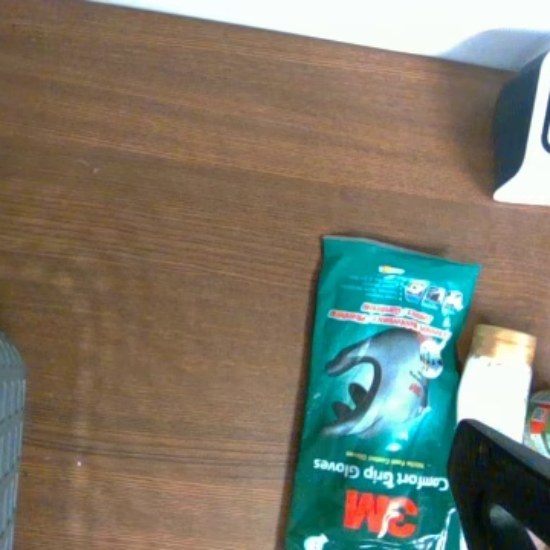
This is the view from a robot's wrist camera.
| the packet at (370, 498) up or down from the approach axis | down |
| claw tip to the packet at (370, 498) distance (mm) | 368 |
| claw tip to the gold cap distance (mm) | 405 |
